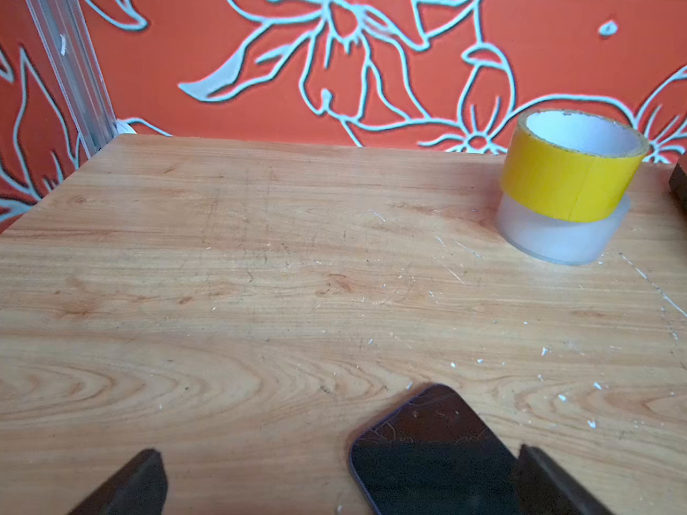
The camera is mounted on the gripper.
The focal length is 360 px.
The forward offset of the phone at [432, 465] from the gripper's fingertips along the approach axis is 0.054 m.
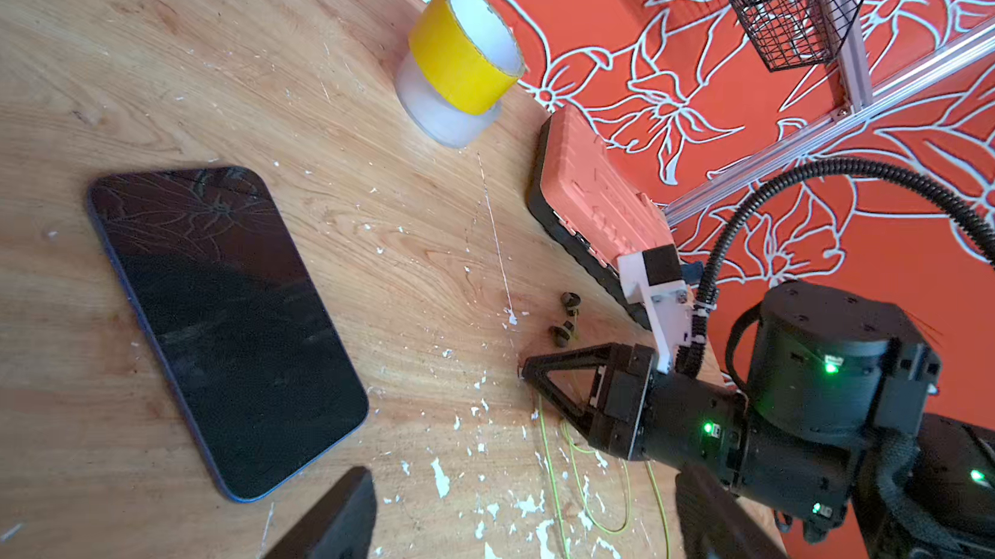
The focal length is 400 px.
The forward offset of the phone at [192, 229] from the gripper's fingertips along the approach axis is 0.117 m.
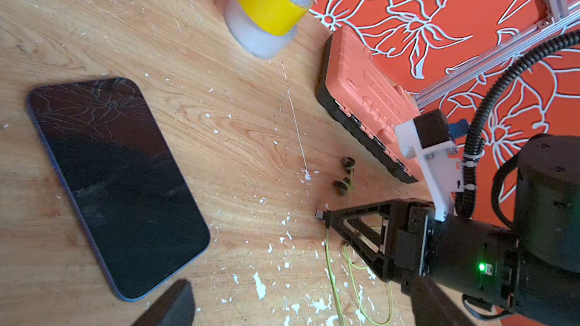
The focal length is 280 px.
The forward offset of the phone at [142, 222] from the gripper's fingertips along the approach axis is 0.089 m.
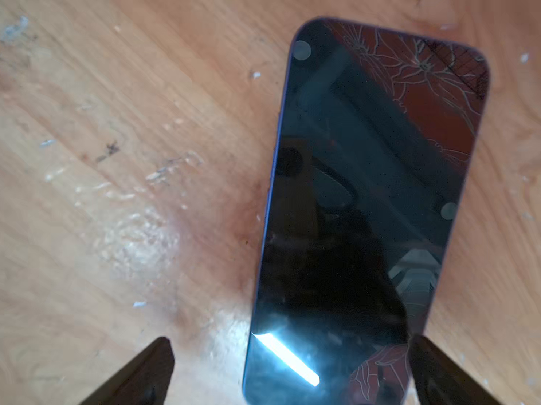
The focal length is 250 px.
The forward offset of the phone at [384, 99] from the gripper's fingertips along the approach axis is 0.036 m.
